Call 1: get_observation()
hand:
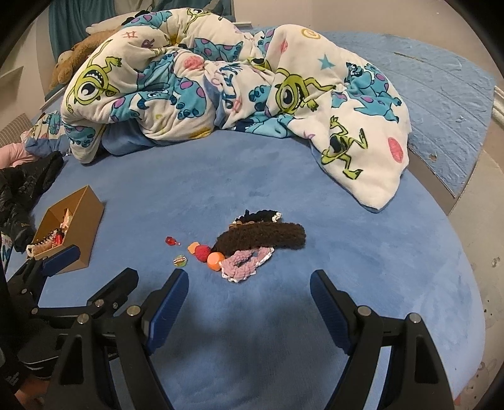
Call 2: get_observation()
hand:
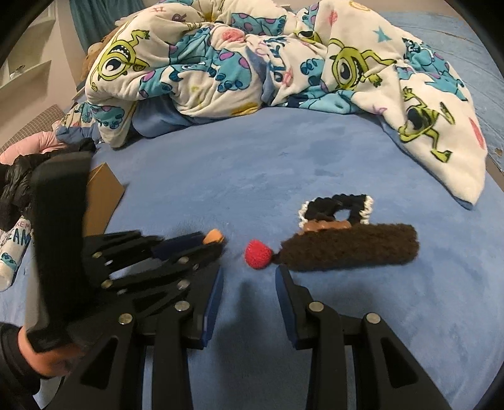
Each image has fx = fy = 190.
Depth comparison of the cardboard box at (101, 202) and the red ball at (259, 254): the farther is the cardboard box.
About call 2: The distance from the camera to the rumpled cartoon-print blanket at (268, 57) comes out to three hundred sixty-eight millimetres.
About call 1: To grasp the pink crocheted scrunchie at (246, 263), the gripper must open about thirty-eight millimetres.
